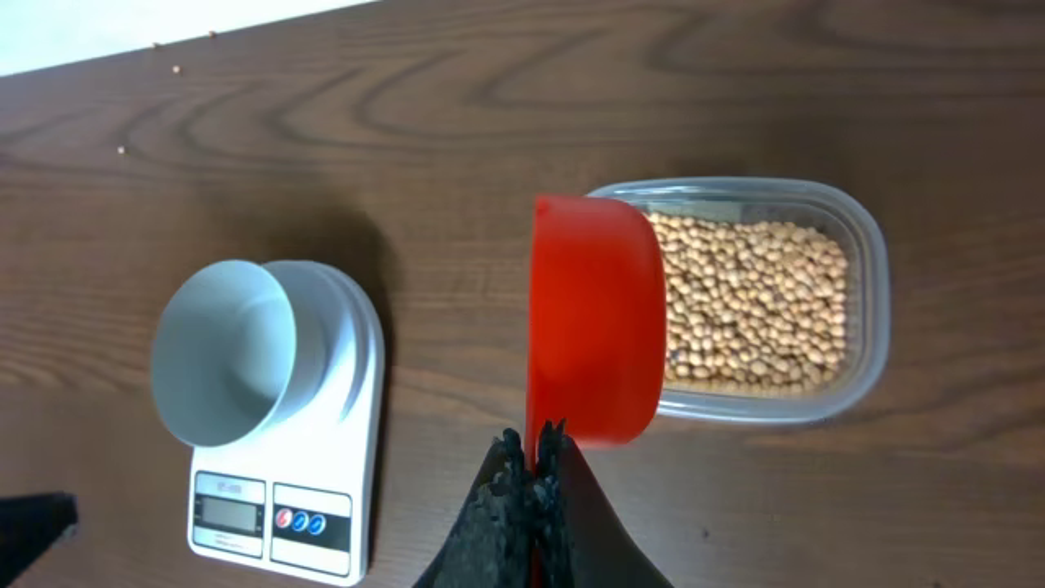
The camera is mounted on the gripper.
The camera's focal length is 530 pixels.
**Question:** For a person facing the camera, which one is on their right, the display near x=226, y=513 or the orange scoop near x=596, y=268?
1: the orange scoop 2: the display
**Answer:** 2

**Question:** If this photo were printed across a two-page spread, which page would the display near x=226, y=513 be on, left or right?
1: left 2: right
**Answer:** 1

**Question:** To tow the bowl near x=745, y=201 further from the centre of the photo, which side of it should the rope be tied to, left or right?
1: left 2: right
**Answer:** 2

